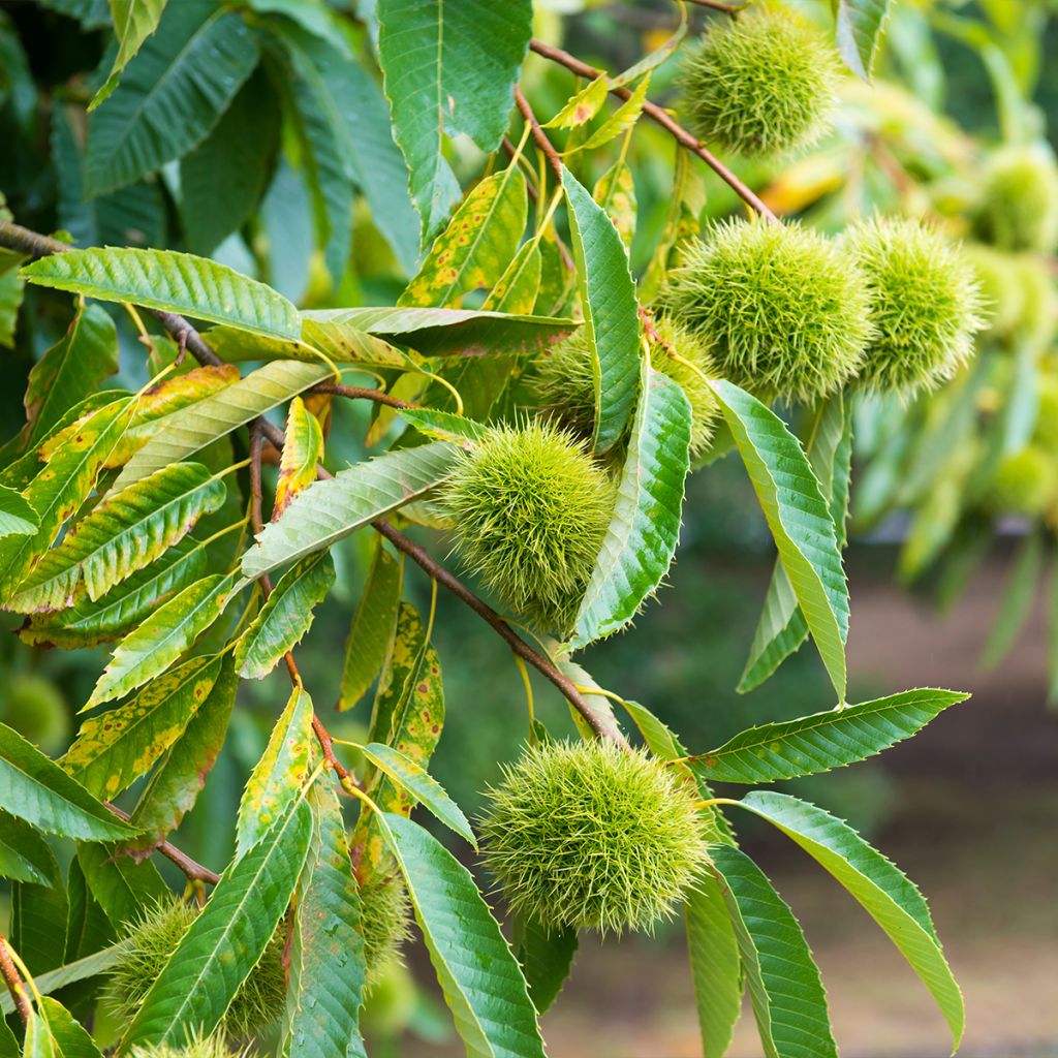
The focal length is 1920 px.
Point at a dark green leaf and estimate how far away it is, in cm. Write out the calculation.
Position in the image: (607, 311)
Edge pixels: (566, 169), (621, 436)
Size in the image = √((621 − 566)² + (436 − 169)²) = 273 px
True size ≈ 8.6 cm
Depth = focal length × true size / size in the image = 1920 × 8.6 / 273 = 60.5 cm
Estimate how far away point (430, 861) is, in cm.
58.2
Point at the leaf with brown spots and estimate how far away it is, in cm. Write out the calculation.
Position in the image: (277, 773)
Edge pixels: (239, 857), (307, 692)
Size in the image = √((307 − 239)² + (857 − 692)²) = 178 px
True size ≈ 5.4 cm
Depth = focal length × true size / size in the image = 1920 × 5.4 / 178 = 58.2 cm
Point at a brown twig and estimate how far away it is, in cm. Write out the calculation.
Position in the image: (662, 123)
Edge pixels: (531, 40), (777, 218)
Size in the image = √((777 − 531)² + (218 − 40)²) = 304 px
True size ≈ 11.4 cm
Depth = focal length × true size / size in the image = 1920 × 11.4 / 304 = 72.0 cm
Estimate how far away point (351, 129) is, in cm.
88.5
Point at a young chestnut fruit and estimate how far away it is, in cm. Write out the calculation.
Position in the image: (591, 837)
Edge pixels: (484, 818), (708, 856)
Size in the image = √((708 − 484)² + (856 − 818)²) = 227 px
True size ≈ 7.2 cm
Depth = focal length × true size / size in the image = 1920 × 7.2 / 227 = 60.9 cm
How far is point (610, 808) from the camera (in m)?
0.60
